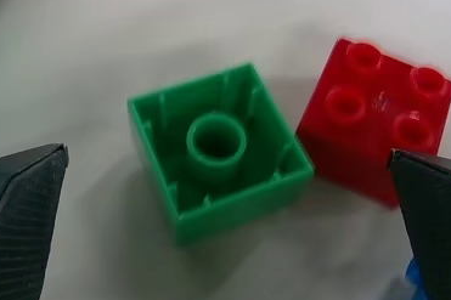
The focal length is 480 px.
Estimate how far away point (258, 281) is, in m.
0.111
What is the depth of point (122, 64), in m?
0.141
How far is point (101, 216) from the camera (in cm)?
11.8
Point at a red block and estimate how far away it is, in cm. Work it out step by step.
Position in the image: (375, 105)
Edge pixels: (314, 95), (438, 149)
Apparent size = √((438 - 314)² + (149 - 95)²) = 135 px
True size ≈ 3.1 cm
Depth = focal length × true size / apparent size = 480 × 3.1 / 135 = 11.0 cm
